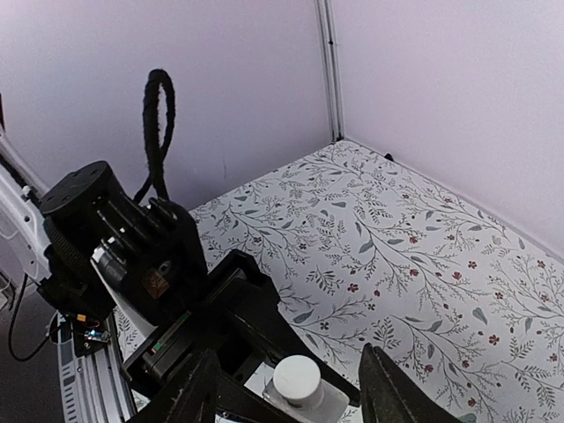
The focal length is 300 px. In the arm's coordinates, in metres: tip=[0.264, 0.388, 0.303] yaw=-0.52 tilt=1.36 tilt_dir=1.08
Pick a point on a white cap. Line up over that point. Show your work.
White cap: at (296, 378)
Spot straight below the gripper: (287, 363)
Offset right in the image ≈ 0.003 m
Offset up in the image ≈ -0.007 m
Image right, in the arm's axes = (cos(yaw), sin(yaw)) = (cos(-0.52), sin(-0.52)) = (0.868, -0.497)
Image up, in the arm's axes = (-sin(yaw), cos(yaw)) = (0.497, 0.868)
Move = offset right × image right + offset up × image up = 0.003 × (0.868, -0.497) + (-0.007) × (0.497, 0.868) = (-0.001, -0.008) m
Goal = tip + move = (0.264, 0.388) + (-0.001, -0.008) = (0.263, 0.380) m
Distance to move = √((-0.001)² + (-0.008)²) = 0.008 m
Lined up already (within 0.02 m)? 0.008 < 0.02, so yes
